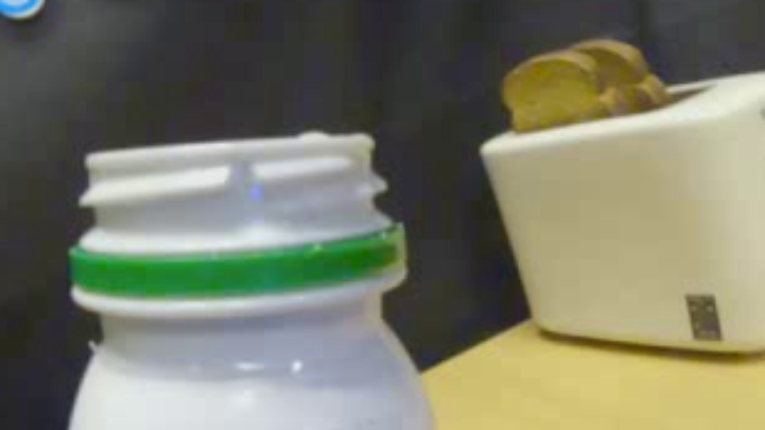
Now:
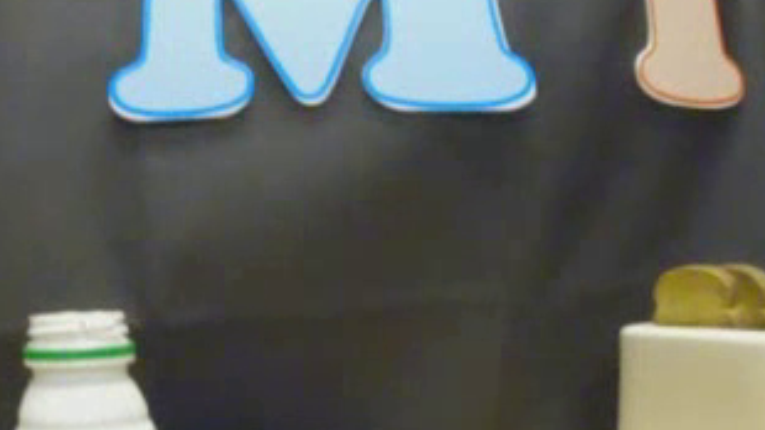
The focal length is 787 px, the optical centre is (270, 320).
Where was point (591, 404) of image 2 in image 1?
[474, 235]
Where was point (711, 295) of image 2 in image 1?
[573, 84]
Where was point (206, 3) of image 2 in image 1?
out of view
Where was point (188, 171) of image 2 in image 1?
out of view
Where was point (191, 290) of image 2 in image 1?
out of view
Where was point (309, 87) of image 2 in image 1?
out of view
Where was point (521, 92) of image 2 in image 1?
out of view
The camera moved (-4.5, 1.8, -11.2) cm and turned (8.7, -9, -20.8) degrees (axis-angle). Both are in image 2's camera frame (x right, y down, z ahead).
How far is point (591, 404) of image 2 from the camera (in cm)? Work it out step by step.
In image 1: (474, 235)
Lens distortion: too large to triangulate
Depth by eye ≈ 65.9 cm
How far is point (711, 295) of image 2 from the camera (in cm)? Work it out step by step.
In image 1: (573, 84)
Lens distortion: too large to triangulate
Depth by eye ≈ 56.2 cm
